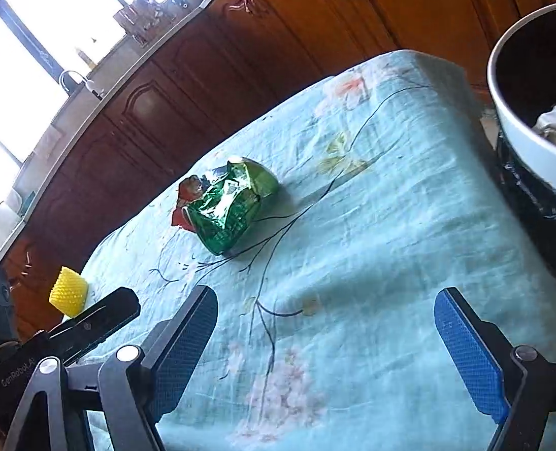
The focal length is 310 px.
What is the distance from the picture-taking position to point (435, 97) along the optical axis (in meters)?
0.218

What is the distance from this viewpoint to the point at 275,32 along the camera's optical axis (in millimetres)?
1125

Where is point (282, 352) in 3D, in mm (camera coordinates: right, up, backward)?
(1, -75, -176)

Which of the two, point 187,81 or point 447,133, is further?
point 187,81

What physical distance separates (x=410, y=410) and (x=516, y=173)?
0.470 ft

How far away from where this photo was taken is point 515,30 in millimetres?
152

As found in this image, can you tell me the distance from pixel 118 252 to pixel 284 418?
535 mm

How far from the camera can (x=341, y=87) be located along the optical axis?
0.320 meters

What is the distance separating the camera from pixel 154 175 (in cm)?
157.2

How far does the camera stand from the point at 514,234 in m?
0.118

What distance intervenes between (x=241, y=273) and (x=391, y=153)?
147mm

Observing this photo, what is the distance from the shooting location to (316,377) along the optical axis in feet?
0.491

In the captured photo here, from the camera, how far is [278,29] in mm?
1094

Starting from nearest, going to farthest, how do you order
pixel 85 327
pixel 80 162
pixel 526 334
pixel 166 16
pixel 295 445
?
1. pixel 526 334
2. pixel 295 445
3. pixel 85 327
4. pixel 80 162
5. pixel 166 16

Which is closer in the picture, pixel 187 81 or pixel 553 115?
pixel 553 115

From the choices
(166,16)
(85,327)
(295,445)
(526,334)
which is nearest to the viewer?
(526,334)

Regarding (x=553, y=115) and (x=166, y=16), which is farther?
(x=166, y=16)

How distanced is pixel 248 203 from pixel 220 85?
149.5 centimetres

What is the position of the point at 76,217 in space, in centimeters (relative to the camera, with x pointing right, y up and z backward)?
(-109.7, 2.3, -143.6)

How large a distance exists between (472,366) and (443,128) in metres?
0.165

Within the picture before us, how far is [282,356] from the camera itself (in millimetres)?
174

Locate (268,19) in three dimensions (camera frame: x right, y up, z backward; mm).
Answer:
(-65, 828, -1068)

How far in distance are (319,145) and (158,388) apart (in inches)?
9.86
